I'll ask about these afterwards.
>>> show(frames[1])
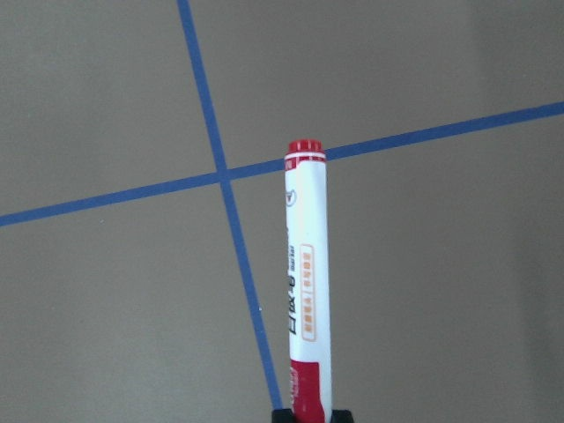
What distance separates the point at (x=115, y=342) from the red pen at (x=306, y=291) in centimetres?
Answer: roughly 32.4 cm
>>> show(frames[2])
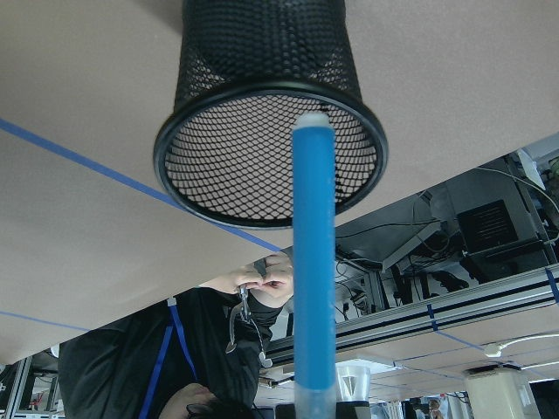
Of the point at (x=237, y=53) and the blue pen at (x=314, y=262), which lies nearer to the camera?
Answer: It looks like the blue pen at (x=314, y=262) is nearer.
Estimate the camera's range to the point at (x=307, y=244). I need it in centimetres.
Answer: Somewhere near 11.4 cm.
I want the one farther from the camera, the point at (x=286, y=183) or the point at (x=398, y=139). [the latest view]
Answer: The more distant is the point at (x=398, y=139).
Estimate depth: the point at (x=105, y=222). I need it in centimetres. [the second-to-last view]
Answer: Around 38.1 cm.
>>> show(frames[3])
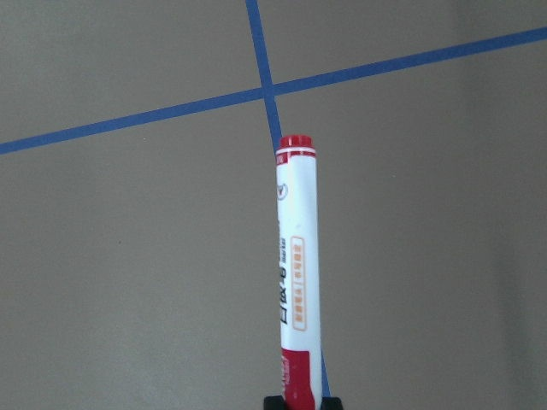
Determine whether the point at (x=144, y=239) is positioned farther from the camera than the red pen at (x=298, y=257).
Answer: Yes
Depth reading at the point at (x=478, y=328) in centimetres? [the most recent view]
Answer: Somewhere near 37.6 cm.
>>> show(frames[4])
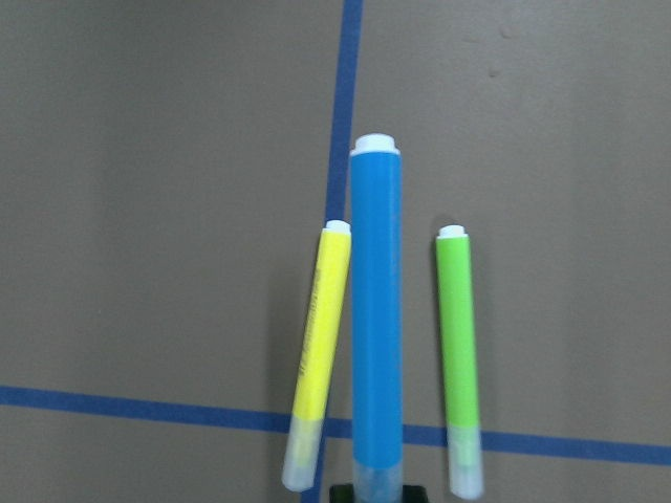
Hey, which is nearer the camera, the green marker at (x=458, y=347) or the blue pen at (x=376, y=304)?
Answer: The blue pen, it seems.
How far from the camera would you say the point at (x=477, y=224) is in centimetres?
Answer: Maybe 26.6 cm.
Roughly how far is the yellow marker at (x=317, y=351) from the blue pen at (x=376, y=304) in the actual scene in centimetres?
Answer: roughly 11.4 cm
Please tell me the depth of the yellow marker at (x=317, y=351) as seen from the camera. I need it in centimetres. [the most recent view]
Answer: 24.0 cm, roughly.
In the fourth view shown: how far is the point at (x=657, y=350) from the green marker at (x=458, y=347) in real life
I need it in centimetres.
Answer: It comes to 11.2 cm.
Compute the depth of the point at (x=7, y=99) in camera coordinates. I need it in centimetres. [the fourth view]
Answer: Estimated at 27.2 cm.
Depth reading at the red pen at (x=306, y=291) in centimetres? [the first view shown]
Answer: The camera is 13.7 cm from the red pen at (x=306, y=291).
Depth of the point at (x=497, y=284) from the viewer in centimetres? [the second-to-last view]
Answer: Looks like 36.8 cm.
